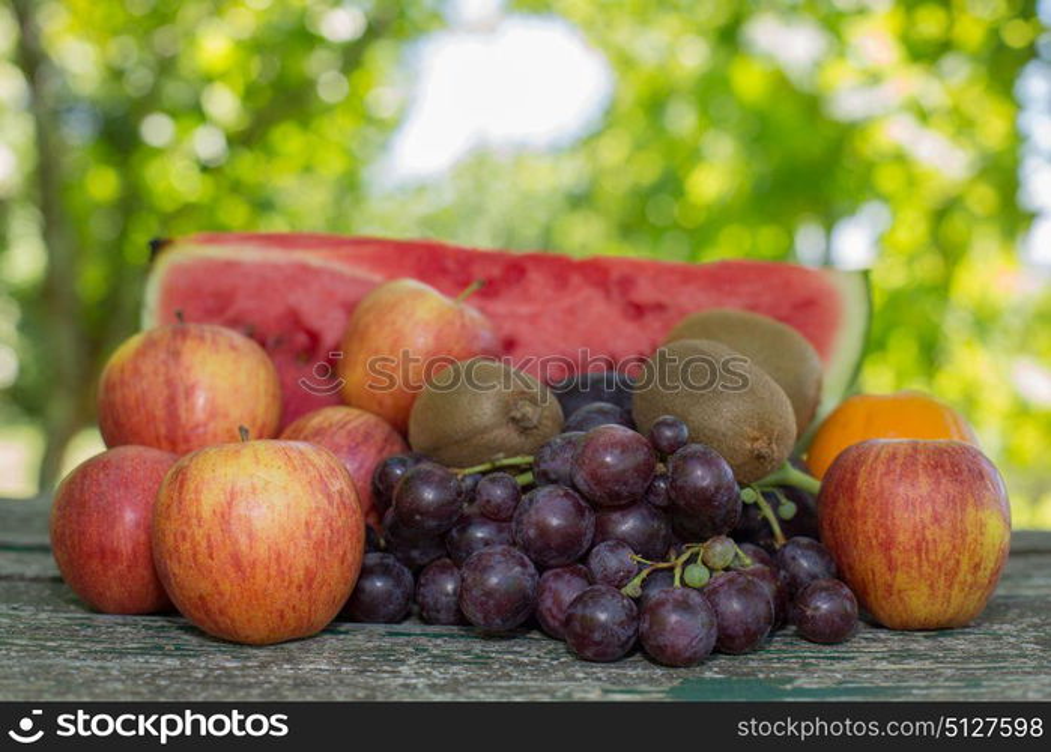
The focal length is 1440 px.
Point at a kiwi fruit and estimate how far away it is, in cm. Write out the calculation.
Position in the image: (719, 403)
Edge pixels: (647, 361), (791, 448)
Apparent span = √((791 − 647)² + (448 − 361)²) = 168 px
Real span ≈ 5.9 cm
Depth = focal length × real span / apparent span = 1440 × 5.9 / 168 = 50.6 cm
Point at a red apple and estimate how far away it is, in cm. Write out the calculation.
Position in the image: (259, 539)
Edge pixels: (154, 537), (363, 540)
Apparent span = √((363 − 154)² + (540 − 537)²) = 209 px
Real span ≈ 6.6 cm
Depth = focal length × real span / apparent span = 1440 × 6.6 / 209 = 45.5 cm
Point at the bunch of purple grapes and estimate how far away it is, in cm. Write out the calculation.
Position in the image: (600, 546)
Edge pixels: (370, 537), (835, 569)
Apparent span = √((835 − 370)² + (569 − 537)²) = 466 px
Real span ≈ 15.3 cm
Depth = focal length × real span / apparent span = 1440 × 15.3 / 466 = 47.3 cm
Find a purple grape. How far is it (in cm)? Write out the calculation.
Position in the image: (702, 492)
Edge pixels: (687, 444), (716, 534)
Apparent span = √((716 − 687)² + (534 − 444)²) = 95 px
Real span ≈ 3.1 cm
Depth = focal length × real span / apparent span = 1440 × 3.1 / 95 = 47.0 cm
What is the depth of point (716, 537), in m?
0.47
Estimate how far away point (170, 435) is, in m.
0.57
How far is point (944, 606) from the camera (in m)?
0.49
